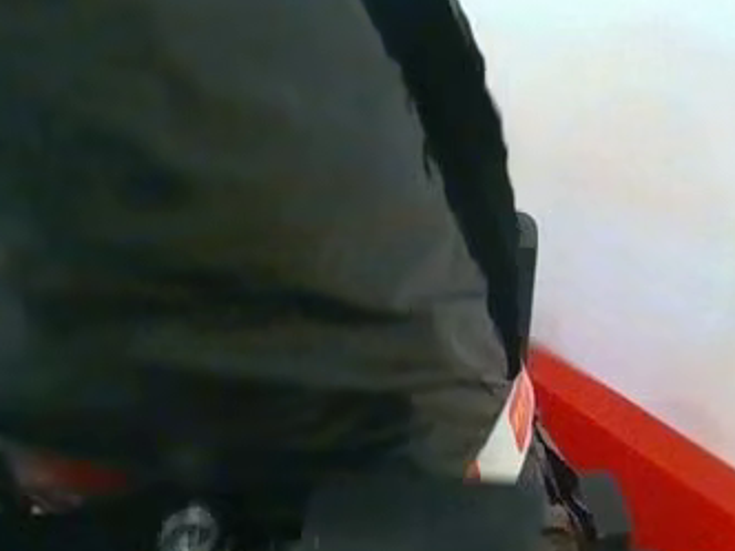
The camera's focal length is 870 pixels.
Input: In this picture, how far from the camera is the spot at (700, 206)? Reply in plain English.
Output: Relative to the camera, the spot at (700, 206) sits at a depth of 228 millimetres.
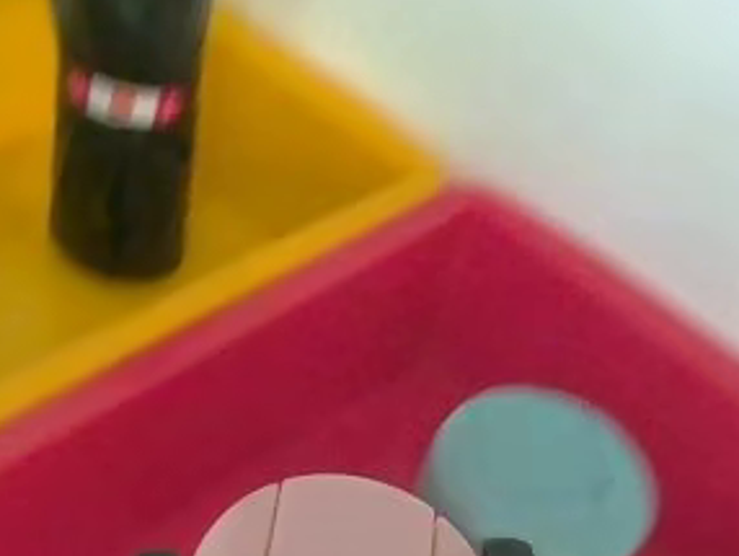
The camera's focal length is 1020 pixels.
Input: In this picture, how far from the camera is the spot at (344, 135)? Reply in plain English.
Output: Relative to the camera, the spot at (344, 135) sits at a depth of 329 millimetres.
